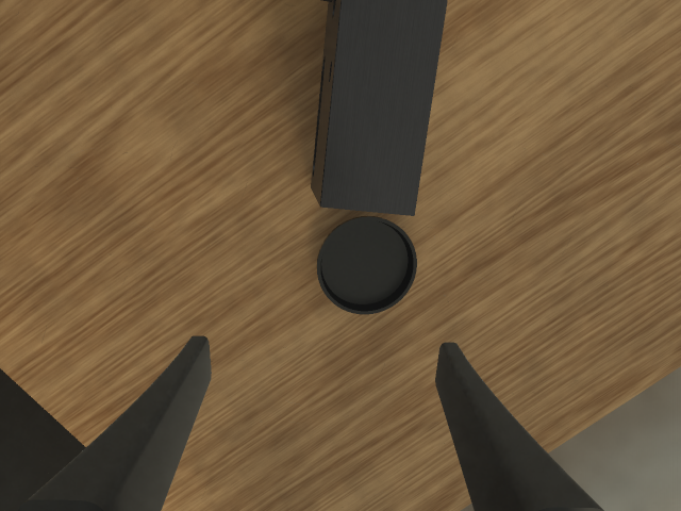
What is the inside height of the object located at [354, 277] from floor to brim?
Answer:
0.015m
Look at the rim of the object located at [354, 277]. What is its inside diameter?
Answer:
0.097m
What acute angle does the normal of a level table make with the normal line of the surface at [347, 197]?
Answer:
0°
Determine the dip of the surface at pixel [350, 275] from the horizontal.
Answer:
0°
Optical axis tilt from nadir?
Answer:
16°
